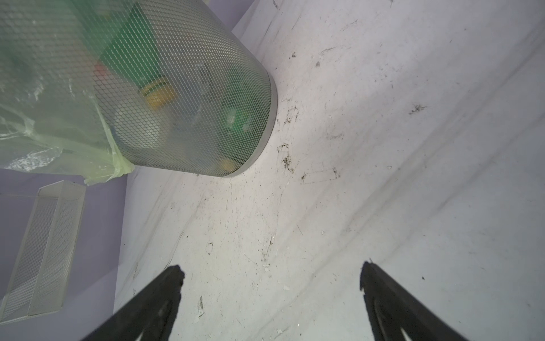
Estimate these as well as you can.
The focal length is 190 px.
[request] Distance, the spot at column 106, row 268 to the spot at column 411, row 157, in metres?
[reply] Approx. 0.915 metres.
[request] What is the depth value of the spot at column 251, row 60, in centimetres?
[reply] Approx. 28.6 centimetres.
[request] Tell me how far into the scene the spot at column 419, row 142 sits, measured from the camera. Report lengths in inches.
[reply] Approx. 7.2 inches.
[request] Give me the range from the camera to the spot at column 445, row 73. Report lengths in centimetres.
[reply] Approx. 18.0 centimetres.
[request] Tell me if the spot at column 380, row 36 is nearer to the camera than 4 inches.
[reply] No.
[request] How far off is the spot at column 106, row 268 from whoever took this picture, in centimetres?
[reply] Approx. 66.3 centimetres.
